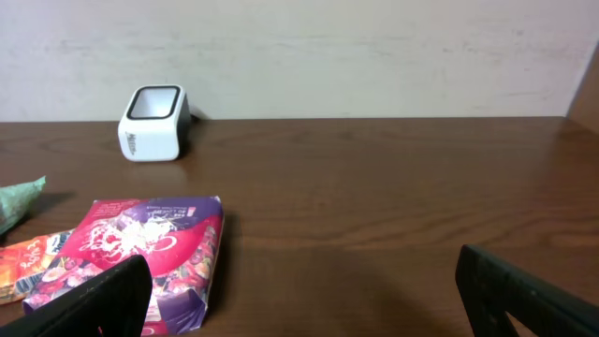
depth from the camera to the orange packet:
27.4 cm
